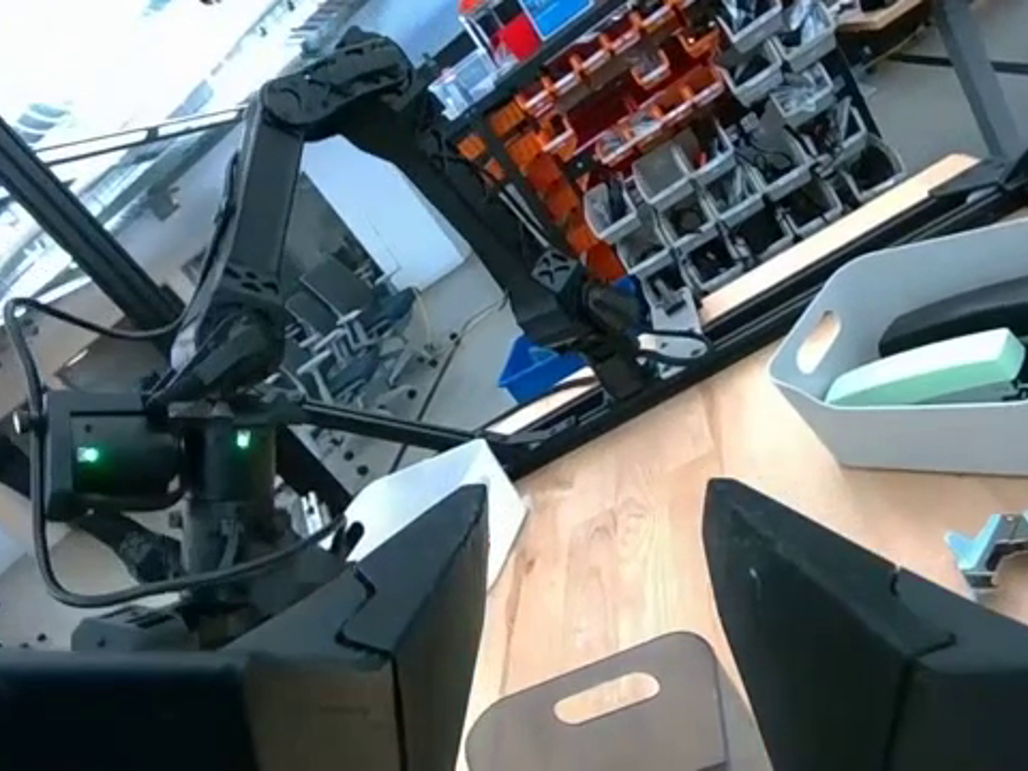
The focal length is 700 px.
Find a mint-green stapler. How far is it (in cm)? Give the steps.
Location: (928, 369)
Endpoints: (828, 392), (1022, 360)
Apparent size = √((1022 − 828)² + (392 − 360)²) = 197 px
True size ≈ 11.0 cm
Distance = focal length × true size ÷ apparent size = 700 × 11.0 ÷ 197 = 39.1 cm
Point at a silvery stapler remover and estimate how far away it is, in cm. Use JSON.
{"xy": [1007, 549], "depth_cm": 32.7}
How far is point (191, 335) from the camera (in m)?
0.437
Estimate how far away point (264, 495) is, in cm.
44.4
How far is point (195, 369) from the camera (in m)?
0.418
